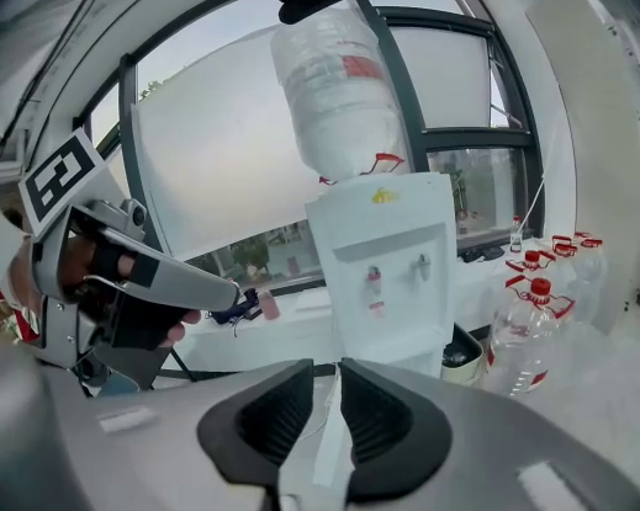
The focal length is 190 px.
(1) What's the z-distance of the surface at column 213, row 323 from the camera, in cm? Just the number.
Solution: 93.0
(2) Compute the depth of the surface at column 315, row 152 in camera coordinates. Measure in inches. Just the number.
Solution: 15.1
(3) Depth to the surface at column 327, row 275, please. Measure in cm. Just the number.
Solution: 35.7
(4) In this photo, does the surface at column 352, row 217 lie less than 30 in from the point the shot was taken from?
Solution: yes
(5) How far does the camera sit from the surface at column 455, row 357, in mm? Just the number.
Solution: 578
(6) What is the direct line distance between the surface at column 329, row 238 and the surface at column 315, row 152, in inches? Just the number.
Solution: 8.1
